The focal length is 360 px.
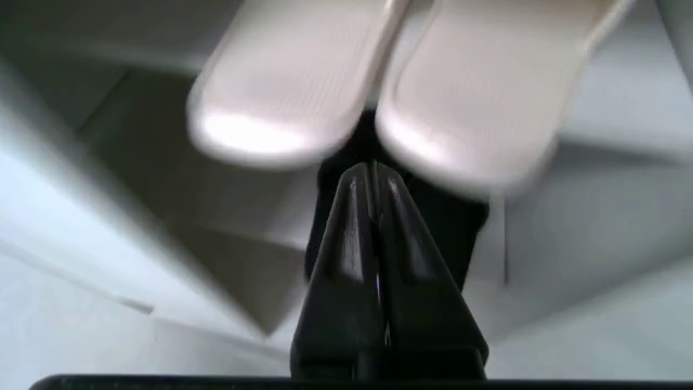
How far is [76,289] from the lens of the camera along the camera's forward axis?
690 millimetres

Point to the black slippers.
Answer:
(467, 234)

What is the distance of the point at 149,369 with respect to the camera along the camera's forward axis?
1.960 feet
